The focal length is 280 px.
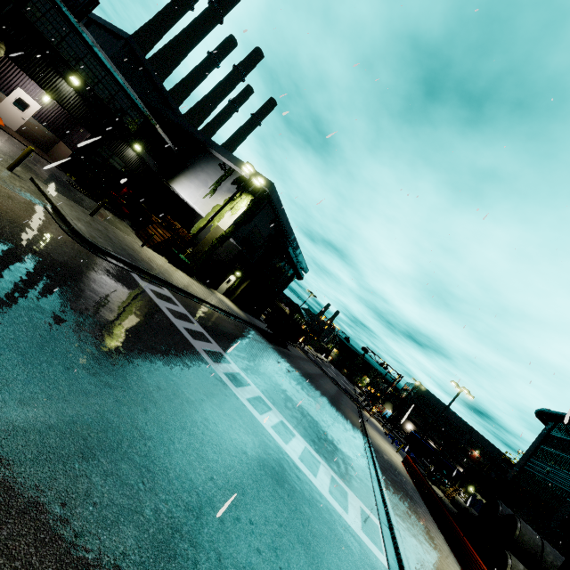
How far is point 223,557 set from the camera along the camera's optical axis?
176 inches

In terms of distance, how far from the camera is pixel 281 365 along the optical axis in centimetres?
2433

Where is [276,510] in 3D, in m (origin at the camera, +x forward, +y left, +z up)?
(6.54, 0.19, -5.18)

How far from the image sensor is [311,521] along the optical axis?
7.28 metres

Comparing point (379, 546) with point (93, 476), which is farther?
point (379, 546)

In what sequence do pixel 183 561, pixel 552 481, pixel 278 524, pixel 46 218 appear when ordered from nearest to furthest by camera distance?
pixel 183 561 → pixel 278 524 → pixel 46 218 → pixel 552 481

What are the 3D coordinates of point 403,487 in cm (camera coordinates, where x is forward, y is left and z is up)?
(1855, -768, -1319)

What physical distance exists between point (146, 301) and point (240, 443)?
6.96m

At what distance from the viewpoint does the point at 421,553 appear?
10.7 m

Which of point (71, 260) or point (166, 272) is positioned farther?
point (166, 272)

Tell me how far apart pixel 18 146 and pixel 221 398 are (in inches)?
779

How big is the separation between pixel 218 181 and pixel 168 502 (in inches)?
1021

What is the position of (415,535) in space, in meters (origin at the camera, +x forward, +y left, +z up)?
(11.96, -5.48, -10.52)

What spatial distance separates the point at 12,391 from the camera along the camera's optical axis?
4109 millimetres

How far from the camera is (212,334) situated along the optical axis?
50.4 ft

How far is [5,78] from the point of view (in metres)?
17.9

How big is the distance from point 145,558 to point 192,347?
8.01 metres

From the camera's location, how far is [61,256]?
907 centimetres

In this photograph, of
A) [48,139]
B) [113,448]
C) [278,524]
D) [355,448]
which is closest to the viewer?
[113,448]

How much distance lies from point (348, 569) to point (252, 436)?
3.82m

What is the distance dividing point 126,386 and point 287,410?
962 cm

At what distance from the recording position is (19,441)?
3621 millimetres

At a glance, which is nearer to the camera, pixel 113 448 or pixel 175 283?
pixel 113 448
